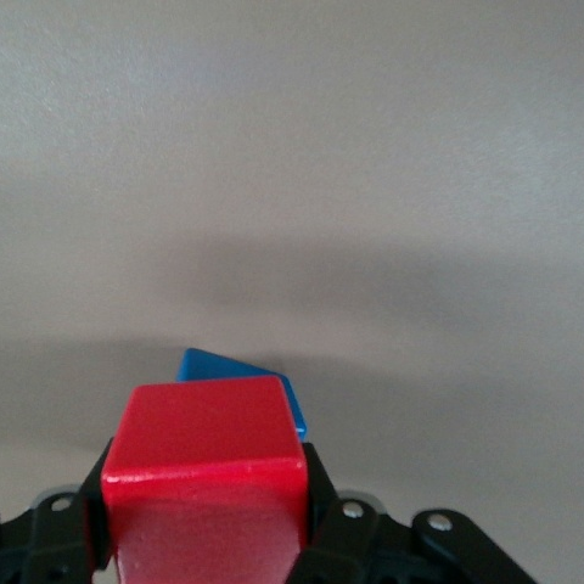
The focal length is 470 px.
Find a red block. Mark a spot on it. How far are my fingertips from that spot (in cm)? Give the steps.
Where the fingertips would meet: pixel (217, 465), depth ≈ 16.4 cm
Red block: pixel (206, 475), depth ≈ 11.6 cm
Ahead = object depth − fingertip depth = 11.6 − 16.4 = -4.8 cm
Right of the fingertips ≈ 0.0 cm
Down from the fingertips ≈ -1.5 cm
Distance = √(ahead² + right² + down²) = √((-4.8)² + 0.0² + (-1.5)²) = 5.0 cm
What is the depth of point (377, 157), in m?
0.20
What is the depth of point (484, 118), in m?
0.20
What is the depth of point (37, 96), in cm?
18.6
